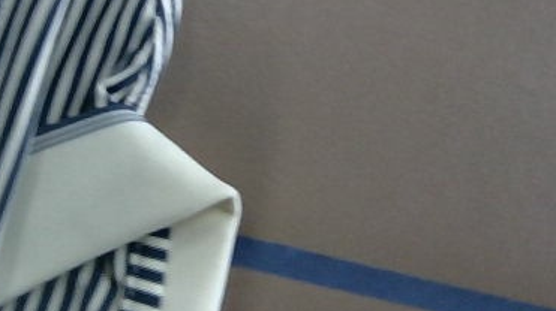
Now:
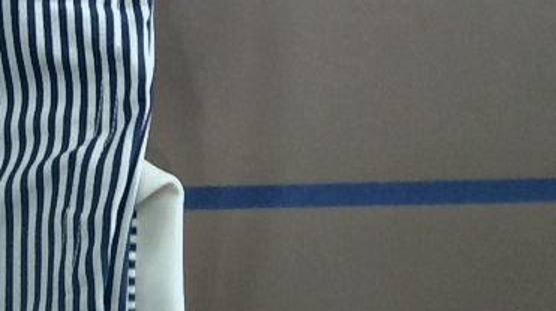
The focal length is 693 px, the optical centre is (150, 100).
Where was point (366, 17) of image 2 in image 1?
[530, 102]
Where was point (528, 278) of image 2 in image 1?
out of view
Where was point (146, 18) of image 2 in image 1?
moved
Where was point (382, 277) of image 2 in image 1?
out of view
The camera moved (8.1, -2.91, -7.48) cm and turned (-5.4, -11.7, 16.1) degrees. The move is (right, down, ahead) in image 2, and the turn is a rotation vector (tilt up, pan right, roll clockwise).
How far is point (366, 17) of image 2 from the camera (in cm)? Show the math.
In image 1: (530, 102)
Lens distortion: small
Without the rotation = (530, 102) rotated by (5.4, 11.7, -16.1) degrees = (718, -113)
Disparity in x = 718 − 366 = 352 px
Pixels from centre = 718 − 150 = 568 px
Depth = (focal length × move right − pixels from centre × move ahead) / disparity = (693 × 8.1 − 568 × (-7.48)) / 352 = (5613.3 − (-4248.64)) / 352 = 9861.94 / 352 = 28.0 cm
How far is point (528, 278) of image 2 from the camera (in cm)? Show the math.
In image 1: out of view, so can't triangulate
Estimated depth ≈ 27.7 cm
